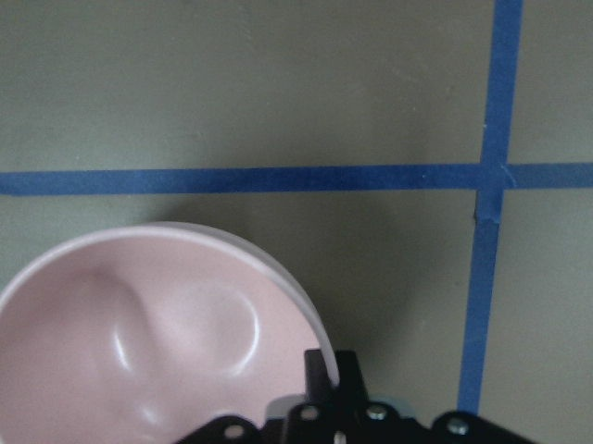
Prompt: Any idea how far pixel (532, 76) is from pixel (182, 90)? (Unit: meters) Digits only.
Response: 0.128

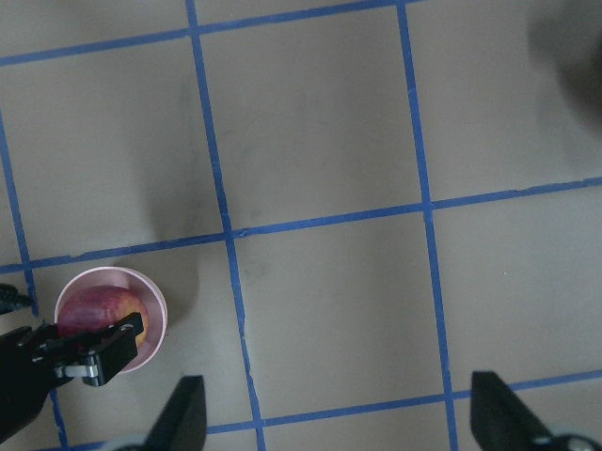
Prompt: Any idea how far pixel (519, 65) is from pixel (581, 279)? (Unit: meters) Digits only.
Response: 0.264

